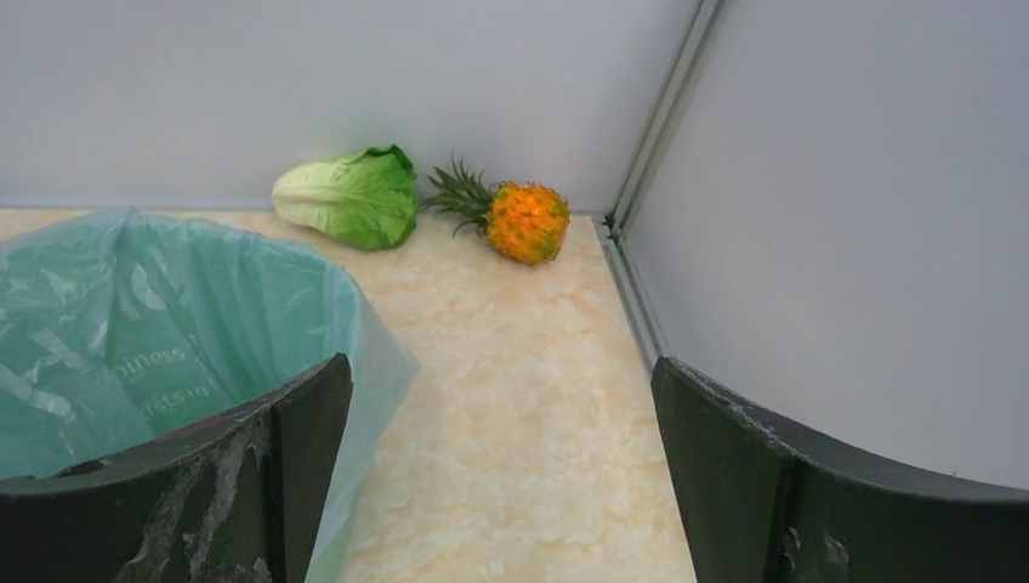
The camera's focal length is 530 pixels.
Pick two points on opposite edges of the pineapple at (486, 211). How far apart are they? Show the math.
Real size ~ 18.6 cm
Edge pixels: (432, 196), (564, 234)
Size in the image = sqrt((564 - 432)**2 + (234 - 196)**2) = 137 px
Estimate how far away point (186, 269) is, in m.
0.337
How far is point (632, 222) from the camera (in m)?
0.815
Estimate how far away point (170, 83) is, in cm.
56.4
